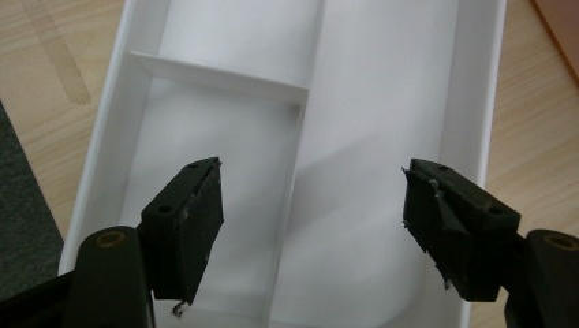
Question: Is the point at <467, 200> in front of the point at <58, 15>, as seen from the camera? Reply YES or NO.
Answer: YES

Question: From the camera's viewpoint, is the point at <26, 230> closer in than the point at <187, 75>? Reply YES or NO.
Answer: NO

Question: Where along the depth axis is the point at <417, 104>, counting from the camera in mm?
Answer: 155 mm from the camera.

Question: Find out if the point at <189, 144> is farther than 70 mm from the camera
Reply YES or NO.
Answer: YES

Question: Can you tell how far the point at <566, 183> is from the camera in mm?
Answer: 157 mm from the camera.

